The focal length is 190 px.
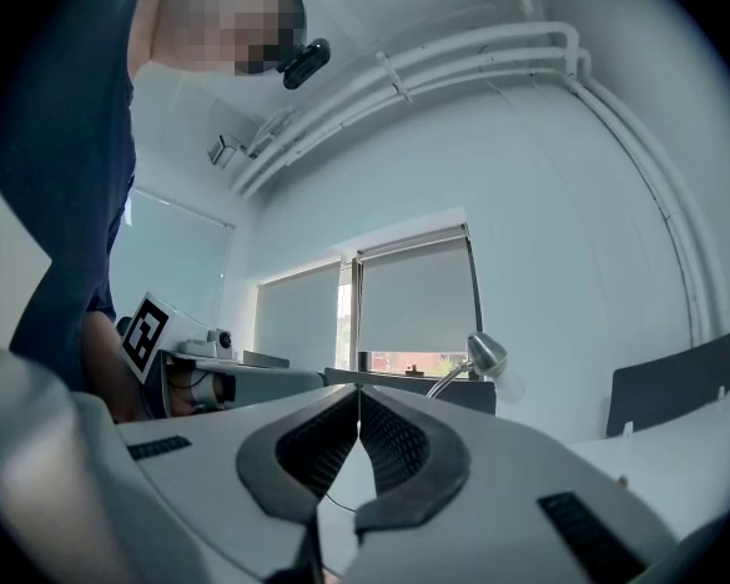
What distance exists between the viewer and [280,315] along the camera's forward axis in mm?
1644

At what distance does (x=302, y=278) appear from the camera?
1568 millimetres

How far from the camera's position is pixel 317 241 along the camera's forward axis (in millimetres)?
1338

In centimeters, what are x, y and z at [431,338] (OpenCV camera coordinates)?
(35.5, 25.0, 96.1)

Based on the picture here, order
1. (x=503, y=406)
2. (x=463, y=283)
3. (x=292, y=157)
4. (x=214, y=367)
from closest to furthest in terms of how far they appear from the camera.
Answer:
(x=214, y=367) → (x=503, y=406) → (x=463, y=283) → (x=292, y=157)

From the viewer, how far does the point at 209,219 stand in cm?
163.4

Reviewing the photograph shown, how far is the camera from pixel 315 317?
137.9 cm

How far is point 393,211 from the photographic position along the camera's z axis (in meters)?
1.035

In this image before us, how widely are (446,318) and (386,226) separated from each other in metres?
0.607

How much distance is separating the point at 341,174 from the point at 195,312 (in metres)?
1.909

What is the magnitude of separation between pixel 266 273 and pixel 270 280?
0.465ft

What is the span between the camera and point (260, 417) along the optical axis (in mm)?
63

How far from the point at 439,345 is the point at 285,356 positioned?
48.84 inches

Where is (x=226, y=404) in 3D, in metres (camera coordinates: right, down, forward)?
(-0.110, 0.090, 0.116)

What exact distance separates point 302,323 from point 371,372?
0.654 meters

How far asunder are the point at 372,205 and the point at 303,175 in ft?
3.725

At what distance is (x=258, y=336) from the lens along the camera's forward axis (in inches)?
70.70

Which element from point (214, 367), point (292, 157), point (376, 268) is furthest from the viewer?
point (292, 157)

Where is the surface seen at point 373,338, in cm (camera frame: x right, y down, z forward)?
(5.4, 28.9, 113.9)

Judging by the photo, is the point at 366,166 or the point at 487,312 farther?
the point at 366,166

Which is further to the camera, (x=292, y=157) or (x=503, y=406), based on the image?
(x=292, y=157)

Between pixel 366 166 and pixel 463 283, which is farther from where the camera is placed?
pixel 366 166

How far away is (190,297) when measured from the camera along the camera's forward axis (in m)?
1.477
